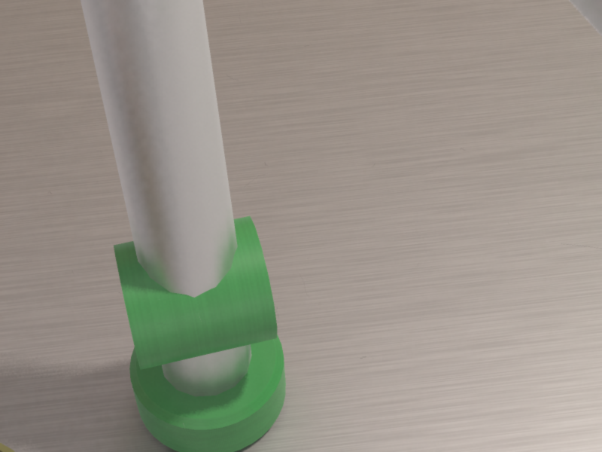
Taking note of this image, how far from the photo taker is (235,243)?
1.754 feet

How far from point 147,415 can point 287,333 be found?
0.100 m

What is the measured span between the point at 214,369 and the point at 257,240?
0.245ft

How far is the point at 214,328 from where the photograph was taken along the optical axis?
0.535 meters

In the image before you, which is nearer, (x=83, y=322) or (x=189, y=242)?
(x=189, y=242)

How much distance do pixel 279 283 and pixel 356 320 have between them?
0.171ft

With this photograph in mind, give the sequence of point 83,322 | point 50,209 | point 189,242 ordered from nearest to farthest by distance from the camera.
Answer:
point 189,242 → point 83,322 → point 50,209

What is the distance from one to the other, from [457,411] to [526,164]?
0.190 meters

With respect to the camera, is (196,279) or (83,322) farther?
(83,322)

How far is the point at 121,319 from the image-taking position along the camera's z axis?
664 millimetres

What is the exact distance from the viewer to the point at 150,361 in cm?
54.1

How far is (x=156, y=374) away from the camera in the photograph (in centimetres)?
59.7

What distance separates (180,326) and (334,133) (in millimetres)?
261

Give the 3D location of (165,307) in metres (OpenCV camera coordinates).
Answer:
(-0.062, 0.037, 0.527)

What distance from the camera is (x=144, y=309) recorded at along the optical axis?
0.525m

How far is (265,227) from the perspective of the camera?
0.705m

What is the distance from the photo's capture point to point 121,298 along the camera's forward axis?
2.209 feet

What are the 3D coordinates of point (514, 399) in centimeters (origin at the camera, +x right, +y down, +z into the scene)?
(11.5, 9.4, 62.1)

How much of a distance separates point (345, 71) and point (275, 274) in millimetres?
182

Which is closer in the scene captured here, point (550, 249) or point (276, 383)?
point (276, 383)

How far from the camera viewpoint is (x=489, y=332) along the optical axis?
65.0 centimetres

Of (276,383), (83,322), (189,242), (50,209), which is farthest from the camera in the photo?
(50,209)

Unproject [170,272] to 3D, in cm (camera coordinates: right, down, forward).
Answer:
(-5.9, 2.1, 51.9)
